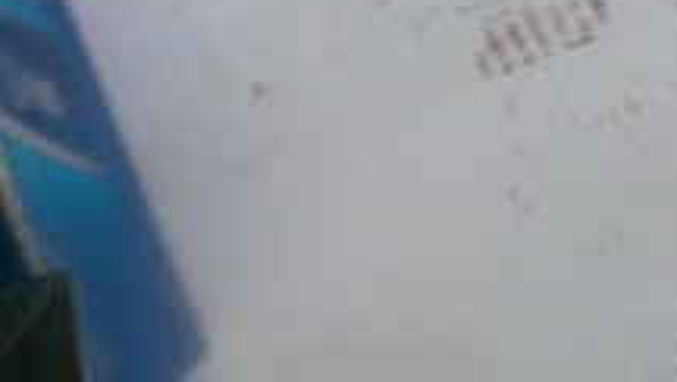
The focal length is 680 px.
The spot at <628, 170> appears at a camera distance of 37 cm.
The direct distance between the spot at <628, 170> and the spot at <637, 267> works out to 5 cm.
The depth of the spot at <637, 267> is 37 cm.
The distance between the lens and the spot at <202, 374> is 35 cm.
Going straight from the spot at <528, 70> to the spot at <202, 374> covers 23 cm.
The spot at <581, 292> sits 37 cm from the camera.
